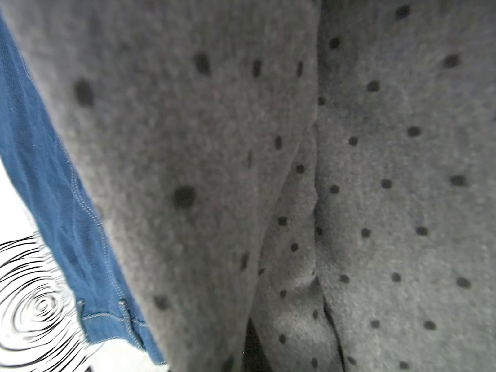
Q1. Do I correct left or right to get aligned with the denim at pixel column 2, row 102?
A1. left

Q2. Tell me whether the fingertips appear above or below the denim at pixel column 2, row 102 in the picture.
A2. below

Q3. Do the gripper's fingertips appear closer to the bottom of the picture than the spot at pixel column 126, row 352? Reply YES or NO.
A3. NO

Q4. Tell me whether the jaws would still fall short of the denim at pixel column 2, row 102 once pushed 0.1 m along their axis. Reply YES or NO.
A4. YES

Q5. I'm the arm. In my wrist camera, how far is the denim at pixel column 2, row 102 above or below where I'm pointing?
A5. up: 0.057 m

